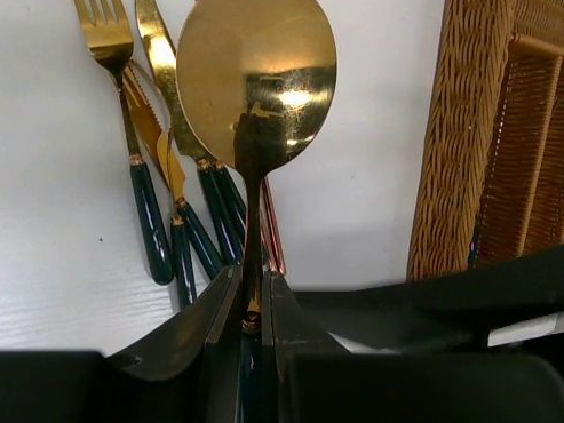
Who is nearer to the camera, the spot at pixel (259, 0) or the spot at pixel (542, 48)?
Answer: spot at pixel (259, 0)
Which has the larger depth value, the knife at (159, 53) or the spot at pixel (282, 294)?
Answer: knife at (159, 53)
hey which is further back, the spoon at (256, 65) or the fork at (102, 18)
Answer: fork
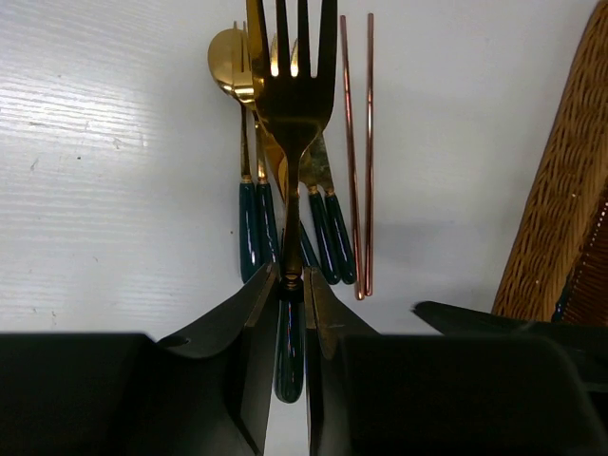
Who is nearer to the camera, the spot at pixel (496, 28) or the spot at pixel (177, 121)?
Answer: spot at pixel (177, 121)
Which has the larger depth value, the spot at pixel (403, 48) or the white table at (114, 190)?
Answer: spot at pixel (403, 48)
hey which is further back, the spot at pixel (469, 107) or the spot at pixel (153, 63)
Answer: spot at pixel (469, 107)
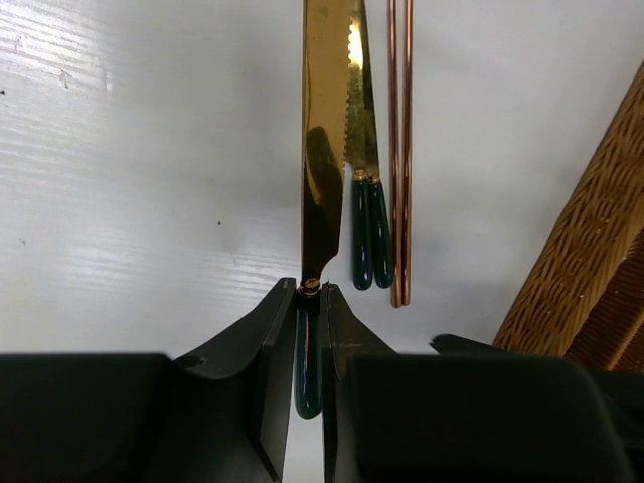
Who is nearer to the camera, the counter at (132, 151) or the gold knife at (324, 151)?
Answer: gold knife
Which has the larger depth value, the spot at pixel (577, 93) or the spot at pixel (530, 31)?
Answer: spot at pixel (577, 93)
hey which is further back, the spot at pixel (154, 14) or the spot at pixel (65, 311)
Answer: spot at pixel (65, 311)
